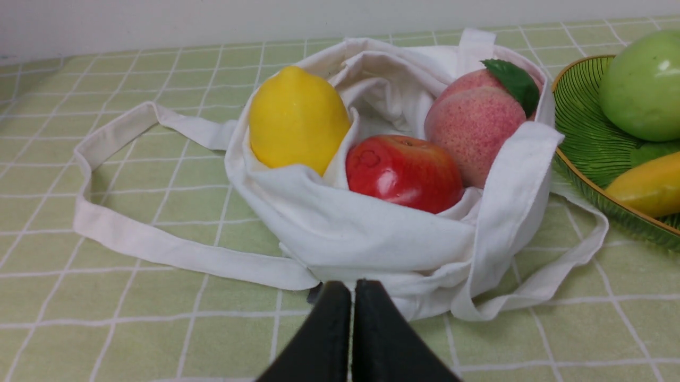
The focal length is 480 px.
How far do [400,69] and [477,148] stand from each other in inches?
3.44

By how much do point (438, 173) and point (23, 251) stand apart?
281 millimetres

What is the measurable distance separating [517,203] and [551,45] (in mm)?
346

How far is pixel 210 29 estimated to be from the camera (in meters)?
0.541

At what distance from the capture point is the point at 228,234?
326 millimetres

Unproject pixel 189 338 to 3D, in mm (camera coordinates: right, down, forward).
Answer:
(-85, 79, 267)

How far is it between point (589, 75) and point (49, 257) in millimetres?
422

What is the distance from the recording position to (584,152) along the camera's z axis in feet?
1.170

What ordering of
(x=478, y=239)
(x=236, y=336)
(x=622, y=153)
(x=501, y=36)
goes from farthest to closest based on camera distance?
(x=501, y=36)
(x=622, y=153)
(x=236, y=336)
(x=478, y=239)

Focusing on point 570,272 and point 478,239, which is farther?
point 570,272

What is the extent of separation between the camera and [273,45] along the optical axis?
54.2 cm

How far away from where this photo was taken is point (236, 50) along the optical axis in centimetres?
53.9

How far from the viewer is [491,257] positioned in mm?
223

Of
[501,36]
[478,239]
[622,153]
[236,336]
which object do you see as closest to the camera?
[478,239]

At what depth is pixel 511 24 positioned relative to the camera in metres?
0.538

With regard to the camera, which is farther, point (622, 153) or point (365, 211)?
point (622, 153)

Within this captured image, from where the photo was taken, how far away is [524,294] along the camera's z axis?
259 millimetres

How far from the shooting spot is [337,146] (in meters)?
0.278

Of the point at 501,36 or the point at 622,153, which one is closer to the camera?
the point at 622,153

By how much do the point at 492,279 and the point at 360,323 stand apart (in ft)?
0.529

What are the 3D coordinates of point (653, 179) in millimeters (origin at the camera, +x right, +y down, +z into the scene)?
(189, -11, 292)

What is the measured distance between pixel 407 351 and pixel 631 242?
272 millimetres

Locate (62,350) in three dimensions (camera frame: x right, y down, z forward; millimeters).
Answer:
(-155, 86, 267)
